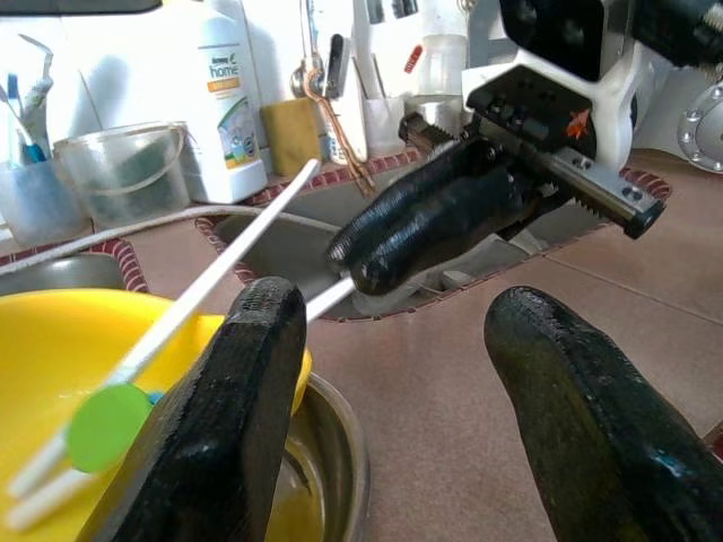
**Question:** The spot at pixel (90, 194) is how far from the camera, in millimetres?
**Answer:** Somewhere near 431 millimetres.

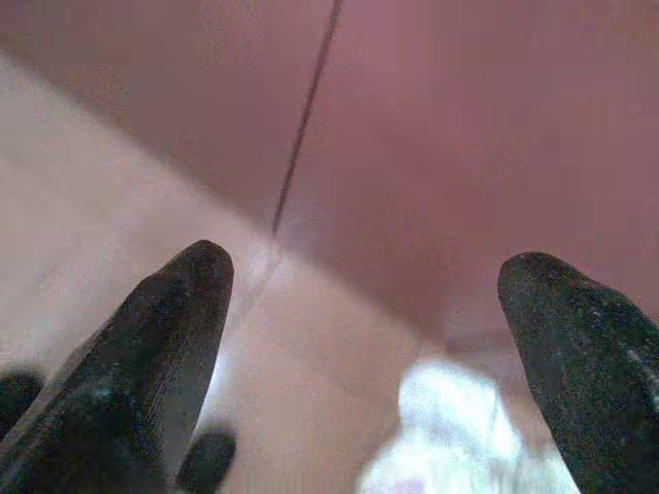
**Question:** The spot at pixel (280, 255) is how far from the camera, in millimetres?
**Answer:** Somewhere near 727 millimetres.

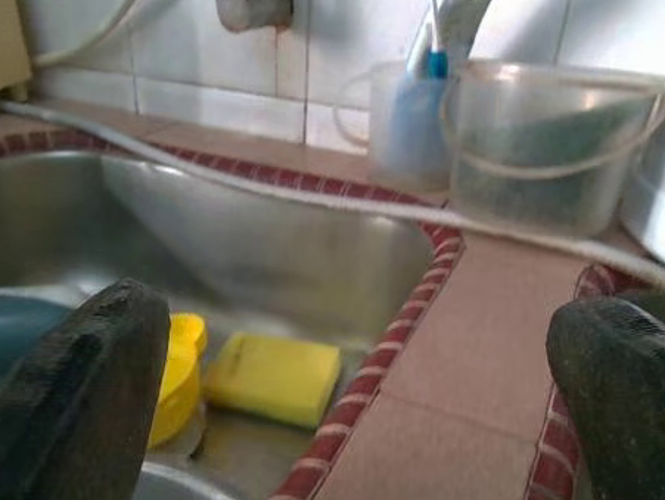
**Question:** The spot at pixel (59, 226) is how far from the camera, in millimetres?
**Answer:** Somewhere near 520 millimetres.

